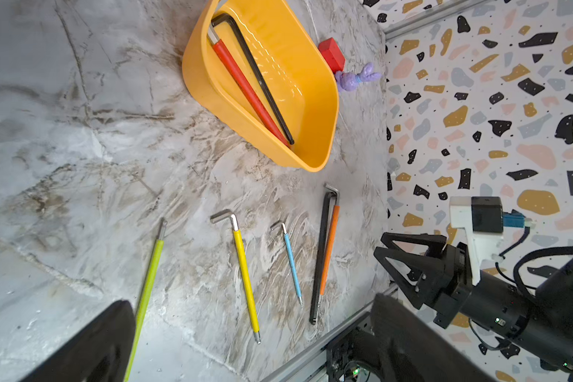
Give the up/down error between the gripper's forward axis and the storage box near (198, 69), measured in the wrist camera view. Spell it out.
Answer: up: six centimetres
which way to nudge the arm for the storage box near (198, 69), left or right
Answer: left
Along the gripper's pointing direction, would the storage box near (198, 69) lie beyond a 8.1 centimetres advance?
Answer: yes
